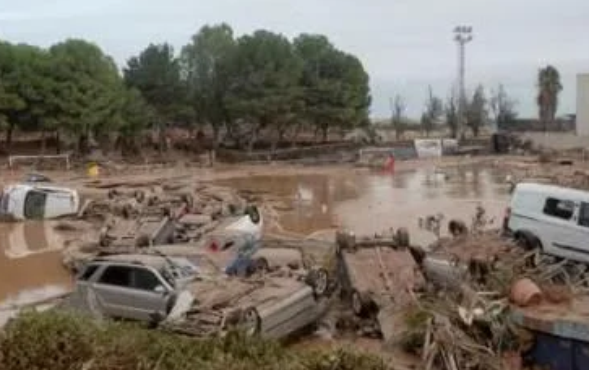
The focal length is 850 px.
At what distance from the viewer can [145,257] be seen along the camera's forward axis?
15.8m

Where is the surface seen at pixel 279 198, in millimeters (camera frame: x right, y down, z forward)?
(-796, 733, 45519)

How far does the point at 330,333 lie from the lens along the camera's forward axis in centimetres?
1583

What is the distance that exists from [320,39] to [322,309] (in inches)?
2499

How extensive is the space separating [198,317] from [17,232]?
767 inches

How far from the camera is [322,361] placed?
35.5 ft

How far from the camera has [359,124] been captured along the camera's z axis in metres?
78.8

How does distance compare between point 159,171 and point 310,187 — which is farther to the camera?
point 159,171

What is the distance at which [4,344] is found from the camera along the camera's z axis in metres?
10.2

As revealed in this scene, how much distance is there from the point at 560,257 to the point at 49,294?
1181 centimetres

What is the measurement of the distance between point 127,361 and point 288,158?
62.5 metres

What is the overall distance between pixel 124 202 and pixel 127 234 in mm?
10421

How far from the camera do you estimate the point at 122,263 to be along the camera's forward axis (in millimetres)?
15098

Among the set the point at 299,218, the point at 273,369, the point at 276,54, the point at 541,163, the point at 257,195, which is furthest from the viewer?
the point at 276,54

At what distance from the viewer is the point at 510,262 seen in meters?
16.5

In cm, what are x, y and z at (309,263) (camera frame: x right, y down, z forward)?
(34, 192, 2093)

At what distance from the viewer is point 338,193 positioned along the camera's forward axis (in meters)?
48.0

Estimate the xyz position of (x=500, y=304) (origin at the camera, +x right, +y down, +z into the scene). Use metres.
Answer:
(3.26, 1.90, 13.93)

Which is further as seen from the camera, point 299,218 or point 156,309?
point 299,218

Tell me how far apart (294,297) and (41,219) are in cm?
2113

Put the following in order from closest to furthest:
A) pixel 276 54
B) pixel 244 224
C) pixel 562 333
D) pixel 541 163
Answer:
pixel 562 333 → pixel 244 224 → pixel 541 163 → pixel 276 54

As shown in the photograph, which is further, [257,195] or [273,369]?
[257,195]

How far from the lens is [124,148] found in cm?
7330
